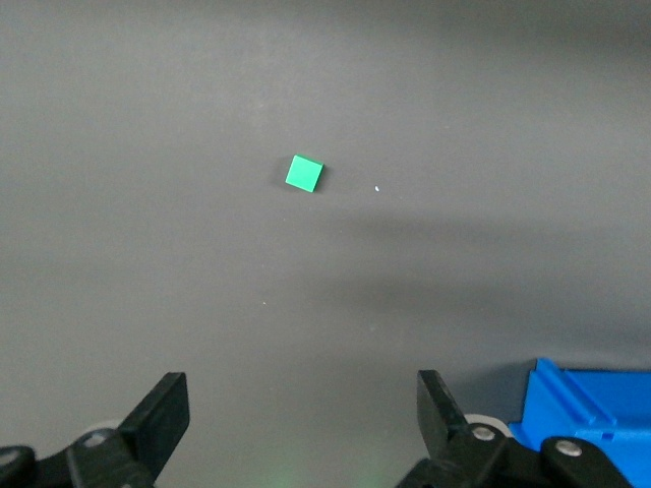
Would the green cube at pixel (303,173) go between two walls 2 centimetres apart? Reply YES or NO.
NO.

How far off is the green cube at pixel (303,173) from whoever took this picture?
Roughly 48.4 centimetres.

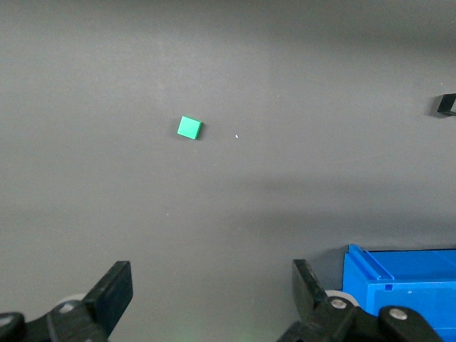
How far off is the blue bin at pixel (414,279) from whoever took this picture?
Roughly 48.9 centimetres.

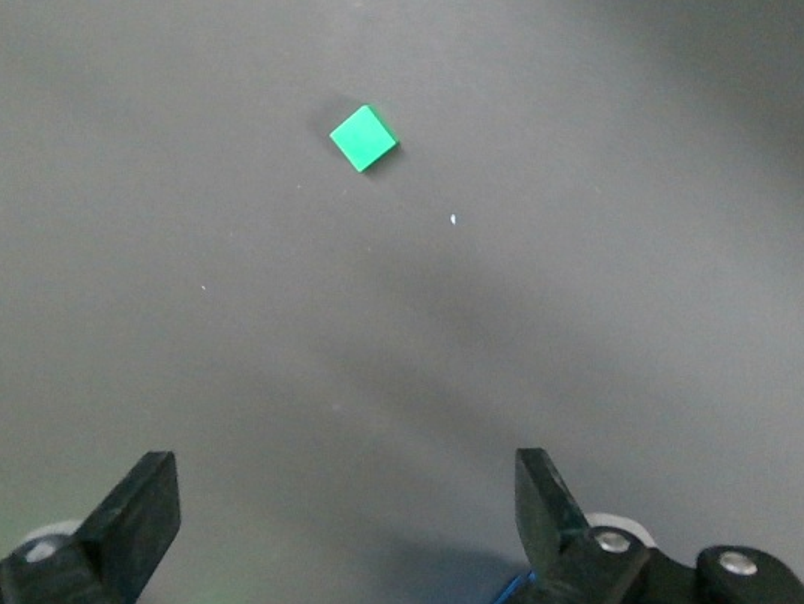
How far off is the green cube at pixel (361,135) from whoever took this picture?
Roughly 43.4 centimetres.

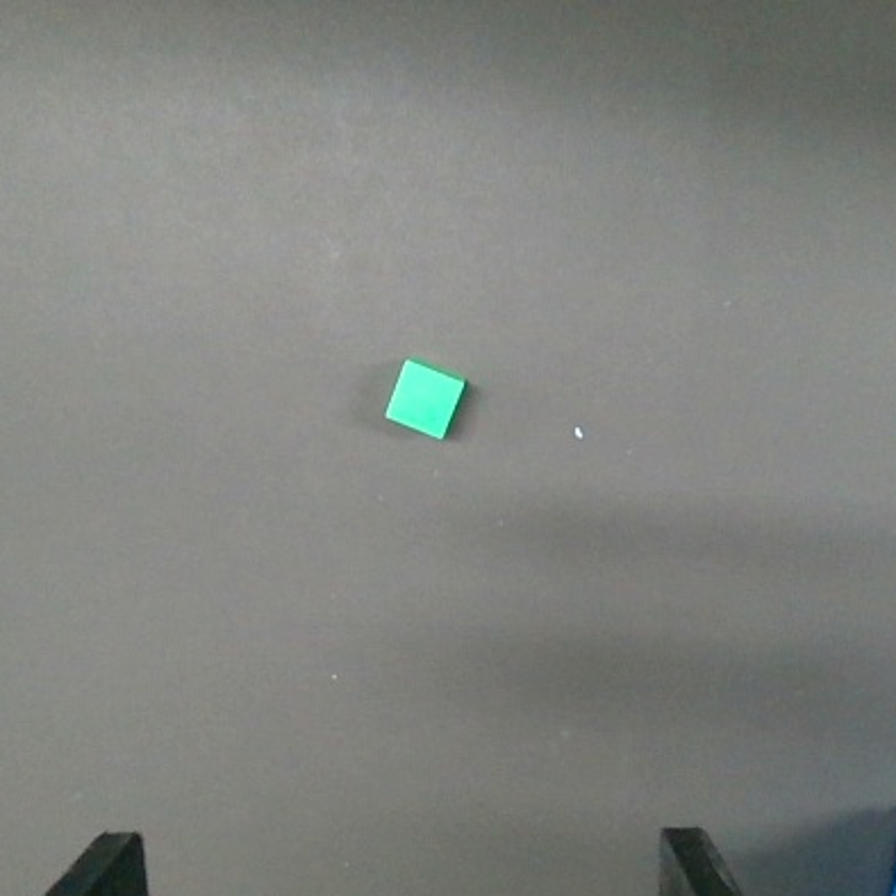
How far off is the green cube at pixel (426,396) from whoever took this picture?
Roughly 51.1 centimetres.

